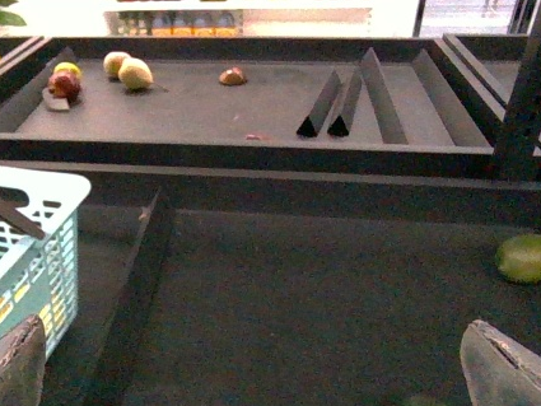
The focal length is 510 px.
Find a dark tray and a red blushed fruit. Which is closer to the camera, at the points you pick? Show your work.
Dark tray: pixel (315, 298), depth ≈ 69.8 cm
Red blushed fruit: pixel (68, 79), depth ≈ 121.3 cm
Comparison: 69.8 < 121.3
Answer: dark tray
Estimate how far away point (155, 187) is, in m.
0.854
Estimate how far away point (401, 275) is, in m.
0.728
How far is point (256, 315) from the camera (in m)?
0.676
